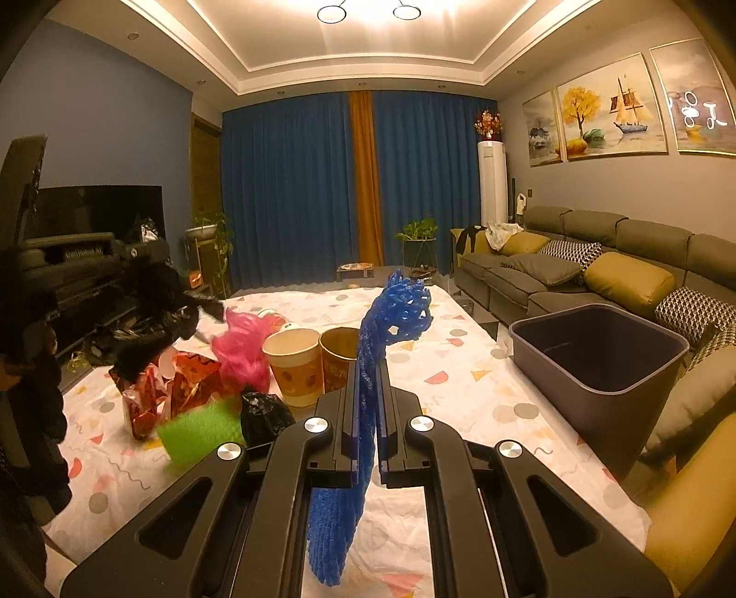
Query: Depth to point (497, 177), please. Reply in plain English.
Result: In camera coordinates, point (497, 177) has a depth of 2.91 metres.
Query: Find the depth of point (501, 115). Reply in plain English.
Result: The camera depth at point (501, 115) is 2.89 metres.
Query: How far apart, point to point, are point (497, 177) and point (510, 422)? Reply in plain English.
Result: The real-world distance between point (497, 177) and point (510, 422) is approximately 3.40 metres.
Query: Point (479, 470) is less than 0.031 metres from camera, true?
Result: no
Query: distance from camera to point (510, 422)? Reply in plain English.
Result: Point (510, 422) has a depth from the camera of 0.26 metres.
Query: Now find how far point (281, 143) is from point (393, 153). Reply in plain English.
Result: Measured in 3D, the distance from point (393, 153) to point (281, 143) is 1.39 metres.
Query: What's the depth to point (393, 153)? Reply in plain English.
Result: In camera coordinates, point (393, 153) has a depth of 3.12 metres.
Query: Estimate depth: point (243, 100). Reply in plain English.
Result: The camera sees point (243, 100) at a depth of 2.63 metres.
